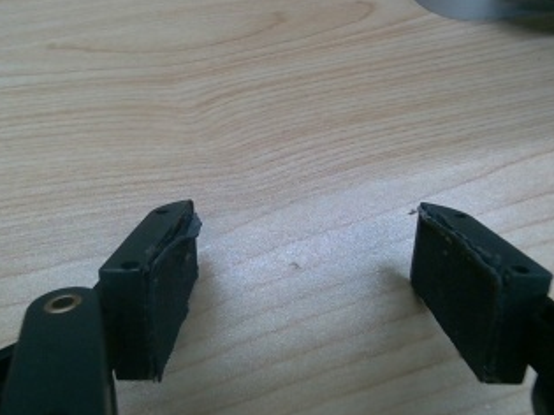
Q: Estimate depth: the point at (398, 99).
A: 146 mm
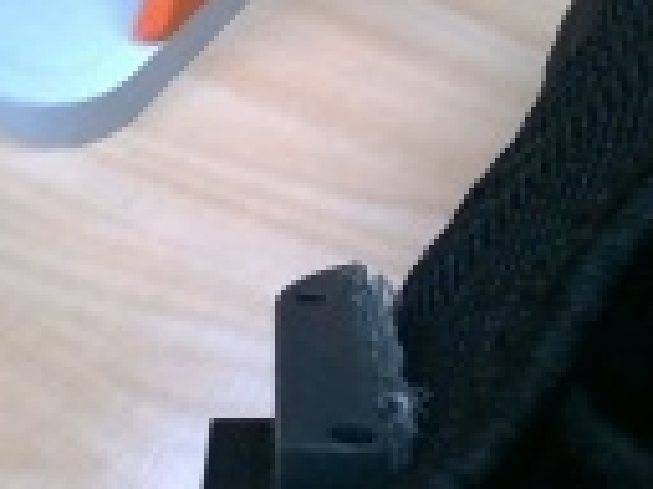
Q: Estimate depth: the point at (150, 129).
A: 241 mm
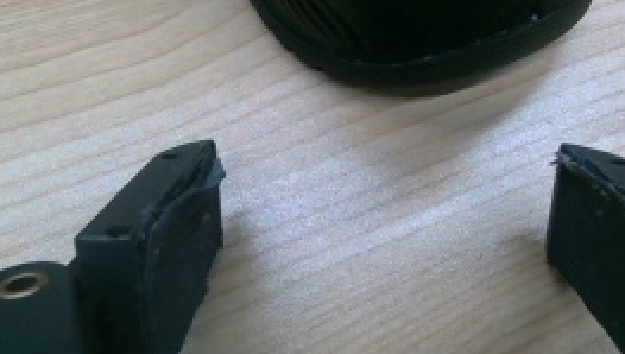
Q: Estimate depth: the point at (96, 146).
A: 121 mm
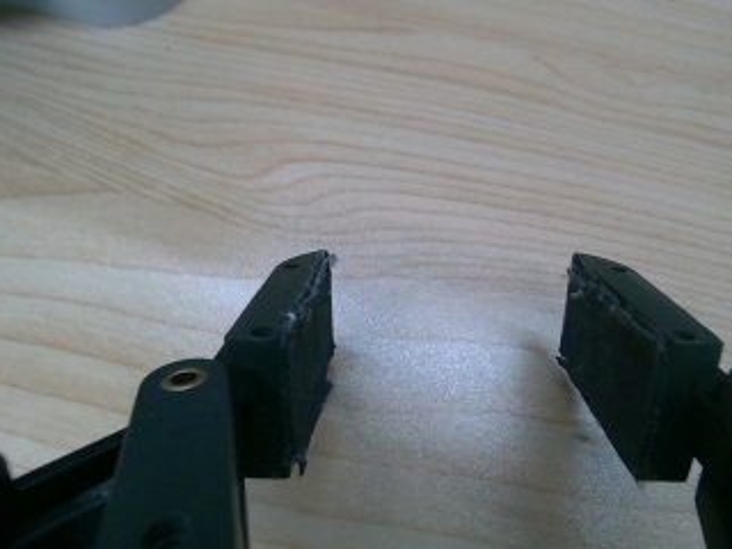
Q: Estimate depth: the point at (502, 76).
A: 159 mm
